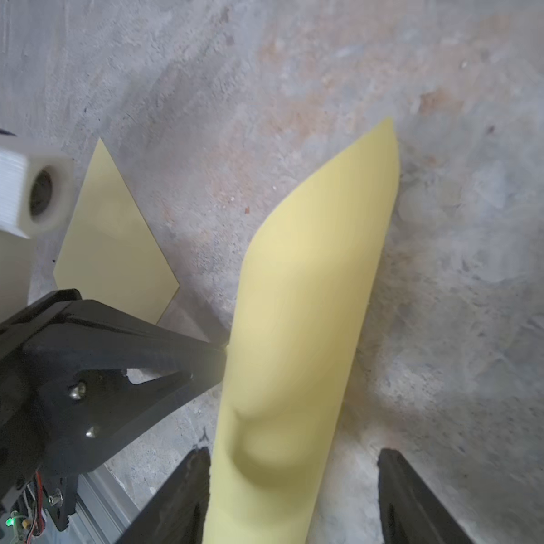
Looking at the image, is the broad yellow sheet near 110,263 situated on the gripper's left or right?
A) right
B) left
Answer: B)
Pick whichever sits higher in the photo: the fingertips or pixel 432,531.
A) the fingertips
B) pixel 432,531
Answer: A)
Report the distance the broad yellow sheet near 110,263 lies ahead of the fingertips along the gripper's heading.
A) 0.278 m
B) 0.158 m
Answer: B)
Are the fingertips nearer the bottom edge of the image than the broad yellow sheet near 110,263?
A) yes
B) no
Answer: A)
